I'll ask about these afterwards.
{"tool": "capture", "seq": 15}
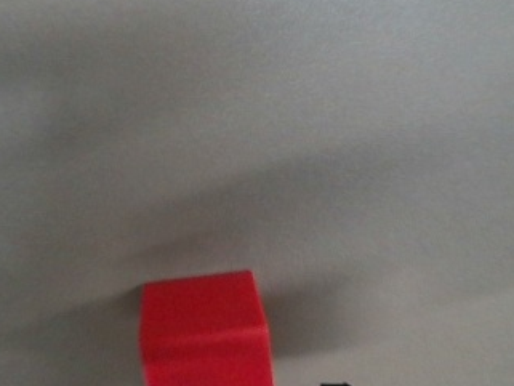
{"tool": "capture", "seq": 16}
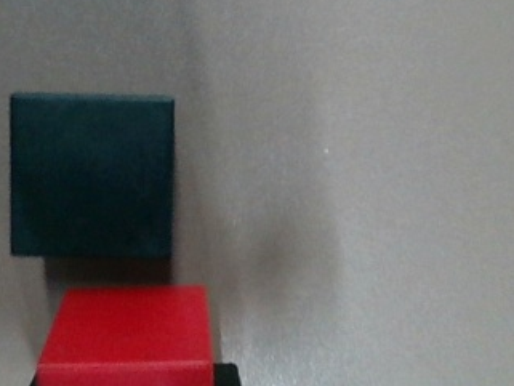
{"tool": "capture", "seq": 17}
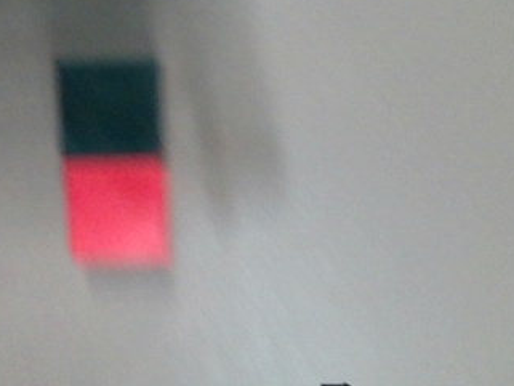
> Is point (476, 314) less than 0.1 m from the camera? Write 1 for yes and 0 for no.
0
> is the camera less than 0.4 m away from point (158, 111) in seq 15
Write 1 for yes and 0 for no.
1
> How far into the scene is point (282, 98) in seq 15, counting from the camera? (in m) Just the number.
0.181
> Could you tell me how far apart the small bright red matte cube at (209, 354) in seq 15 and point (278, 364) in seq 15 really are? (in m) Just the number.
0.050
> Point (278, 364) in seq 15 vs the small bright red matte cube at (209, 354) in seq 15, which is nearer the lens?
small bright red matte cube at (209, 354) in seq 15
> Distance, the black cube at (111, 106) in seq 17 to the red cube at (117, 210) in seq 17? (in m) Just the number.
0.051
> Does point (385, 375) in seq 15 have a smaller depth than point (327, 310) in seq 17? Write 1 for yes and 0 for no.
1
